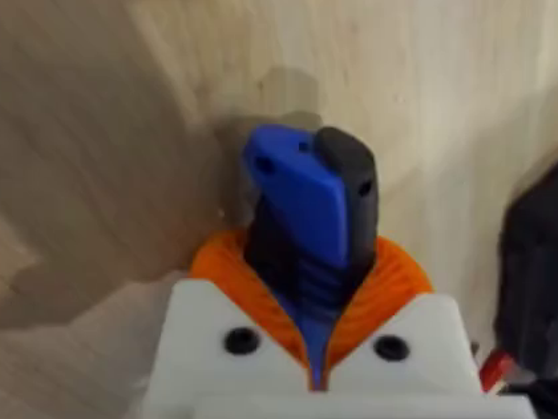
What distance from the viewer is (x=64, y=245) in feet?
0.504

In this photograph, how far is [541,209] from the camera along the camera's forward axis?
32.7cm

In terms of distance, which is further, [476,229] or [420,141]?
[476,229]

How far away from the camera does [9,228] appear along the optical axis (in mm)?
140

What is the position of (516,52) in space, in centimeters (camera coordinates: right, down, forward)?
(12.5, -8.3, 24.9)

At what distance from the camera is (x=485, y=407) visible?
0.089m

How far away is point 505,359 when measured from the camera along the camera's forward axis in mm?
515

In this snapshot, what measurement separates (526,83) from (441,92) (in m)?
0.080

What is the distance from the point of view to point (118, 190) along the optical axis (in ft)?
0.507

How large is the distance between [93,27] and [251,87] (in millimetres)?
54

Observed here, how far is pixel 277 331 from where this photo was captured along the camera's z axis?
0.474 ft

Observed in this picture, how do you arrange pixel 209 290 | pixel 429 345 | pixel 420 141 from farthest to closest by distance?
1. pixel 420 141
2. pixel 209 290
3. pixel 429 345

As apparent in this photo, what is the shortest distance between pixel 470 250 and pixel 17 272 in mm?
302

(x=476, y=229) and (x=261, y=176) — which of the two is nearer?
(x=261, y=176)

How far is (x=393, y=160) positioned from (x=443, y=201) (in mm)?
71

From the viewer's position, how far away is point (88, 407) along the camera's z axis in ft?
0.654

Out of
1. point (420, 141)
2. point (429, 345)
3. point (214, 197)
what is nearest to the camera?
point (429, 345)

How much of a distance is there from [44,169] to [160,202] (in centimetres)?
3.9

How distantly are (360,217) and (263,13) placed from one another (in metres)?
0.071

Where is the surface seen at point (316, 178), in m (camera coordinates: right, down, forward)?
(0.012, -0.010, 0.151)

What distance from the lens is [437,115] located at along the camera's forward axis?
23.6 centimetres

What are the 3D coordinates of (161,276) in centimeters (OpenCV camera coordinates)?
(-4.4, 2.5, 18.4)

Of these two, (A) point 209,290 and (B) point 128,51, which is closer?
(B) point 128,51
